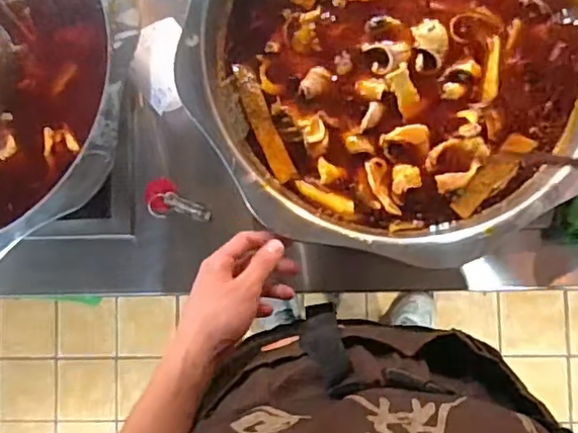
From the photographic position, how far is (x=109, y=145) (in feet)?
1.782

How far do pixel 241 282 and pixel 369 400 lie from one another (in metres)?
0.182

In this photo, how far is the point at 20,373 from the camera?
4.778 feet

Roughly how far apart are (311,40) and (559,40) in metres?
0.229

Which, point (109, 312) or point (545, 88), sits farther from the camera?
point (109, 312)

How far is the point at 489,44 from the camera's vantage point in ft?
1.867

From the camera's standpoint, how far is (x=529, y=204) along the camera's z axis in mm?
520

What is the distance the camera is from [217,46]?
57.7cm

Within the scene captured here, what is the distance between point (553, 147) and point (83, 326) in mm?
1220

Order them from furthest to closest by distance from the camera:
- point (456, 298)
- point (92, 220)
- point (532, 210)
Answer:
point (456, 298)
point (92, 220)
point (532, 210)

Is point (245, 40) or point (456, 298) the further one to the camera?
point (456, 298)

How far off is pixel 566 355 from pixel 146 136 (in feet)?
3.834

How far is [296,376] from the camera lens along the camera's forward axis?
16.73 inches

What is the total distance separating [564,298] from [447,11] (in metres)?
1.043

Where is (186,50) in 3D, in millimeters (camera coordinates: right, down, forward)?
(-93, -151, 543)

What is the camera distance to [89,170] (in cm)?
54.2

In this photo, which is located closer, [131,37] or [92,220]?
[131,37]

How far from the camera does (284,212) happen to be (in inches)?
20.87

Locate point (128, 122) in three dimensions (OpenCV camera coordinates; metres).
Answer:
(-0.176, -0.102, 0.654)

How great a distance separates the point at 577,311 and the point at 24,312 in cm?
131.7

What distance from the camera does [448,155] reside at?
1.834 ft

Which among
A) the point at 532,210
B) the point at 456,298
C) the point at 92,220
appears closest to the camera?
the point at 532,210

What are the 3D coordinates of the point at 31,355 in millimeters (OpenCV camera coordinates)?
(-630, 341, 1460)
